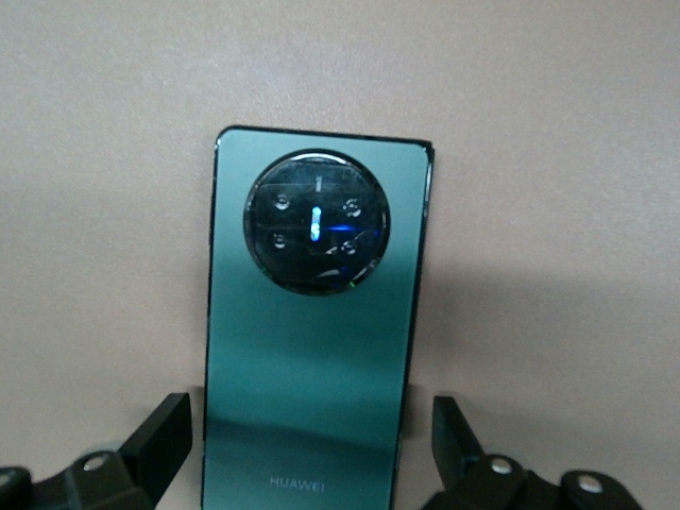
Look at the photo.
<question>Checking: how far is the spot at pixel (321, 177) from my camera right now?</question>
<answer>Approx. 5.2 inches</answer>
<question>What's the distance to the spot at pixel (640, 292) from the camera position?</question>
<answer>Approx. 5.8 inches</answer>
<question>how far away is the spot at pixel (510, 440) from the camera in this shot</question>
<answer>Approx. 6.1 inches</answer>
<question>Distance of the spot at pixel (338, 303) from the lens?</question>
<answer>Approx. 5.5 inches</answer>
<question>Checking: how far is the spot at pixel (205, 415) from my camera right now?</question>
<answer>Approx. 5.8 inches</answer>
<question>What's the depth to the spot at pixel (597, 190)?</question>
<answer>Approx. 5.6 inches</answer>
